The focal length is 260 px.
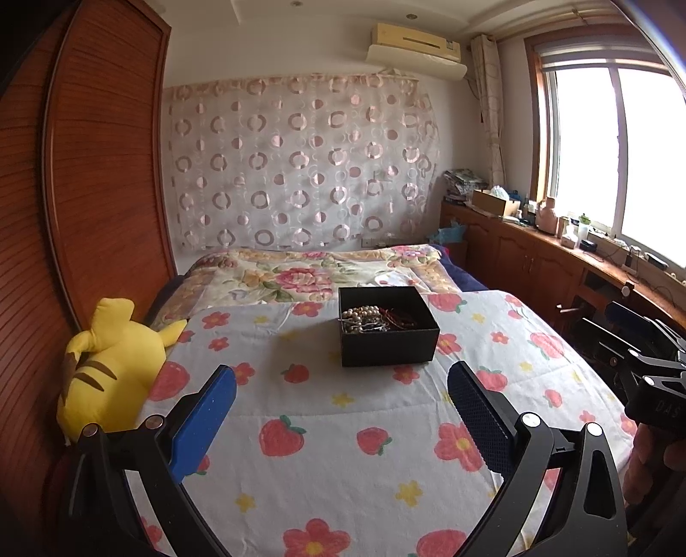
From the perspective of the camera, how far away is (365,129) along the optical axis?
1849 millimetres

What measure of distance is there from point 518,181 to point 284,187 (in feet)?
6.376

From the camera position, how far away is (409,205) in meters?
2.185

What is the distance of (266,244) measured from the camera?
2.150 m

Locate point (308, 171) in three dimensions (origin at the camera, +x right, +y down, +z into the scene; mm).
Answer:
(-277, -962, 1943)

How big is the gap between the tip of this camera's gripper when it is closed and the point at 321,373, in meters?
0.217

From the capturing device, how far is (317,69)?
1553mm

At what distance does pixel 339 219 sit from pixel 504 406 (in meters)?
2.205

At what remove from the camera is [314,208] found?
2.095 metres

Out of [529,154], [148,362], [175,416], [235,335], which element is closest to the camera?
[175,416]

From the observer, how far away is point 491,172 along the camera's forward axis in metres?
1.843

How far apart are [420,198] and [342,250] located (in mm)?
847

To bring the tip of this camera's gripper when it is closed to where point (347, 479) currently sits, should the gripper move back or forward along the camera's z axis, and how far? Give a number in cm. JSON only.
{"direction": "forward", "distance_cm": 7.1}

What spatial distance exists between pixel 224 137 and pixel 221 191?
454 millimetres

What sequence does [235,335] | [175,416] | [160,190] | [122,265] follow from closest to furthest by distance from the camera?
[175,416], [235,335], [122,265], [160,190]

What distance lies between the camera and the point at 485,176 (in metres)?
2.005

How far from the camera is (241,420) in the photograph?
0.845 feet

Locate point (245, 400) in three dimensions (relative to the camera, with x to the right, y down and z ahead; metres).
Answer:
(-0.118, 0.132, 0.286)

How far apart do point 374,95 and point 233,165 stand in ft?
4.202

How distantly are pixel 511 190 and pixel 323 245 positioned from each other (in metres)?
1.740

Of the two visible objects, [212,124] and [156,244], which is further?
[212,124]

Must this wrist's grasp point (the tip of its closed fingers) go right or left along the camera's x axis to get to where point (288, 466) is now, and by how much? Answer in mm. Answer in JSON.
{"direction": "left", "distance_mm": 52}

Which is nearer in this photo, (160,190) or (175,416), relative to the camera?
(175,416)

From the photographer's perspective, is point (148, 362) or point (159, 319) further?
point (159, 319)

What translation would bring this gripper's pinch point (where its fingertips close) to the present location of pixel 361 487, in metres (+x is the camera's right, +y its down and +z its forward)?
(0.017, 0.146, 0.063)

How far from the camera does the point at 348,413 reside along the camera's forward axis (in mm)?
277

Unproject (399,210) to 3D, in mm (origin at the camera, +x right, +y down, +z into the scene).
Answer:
(498, -711, 2193)
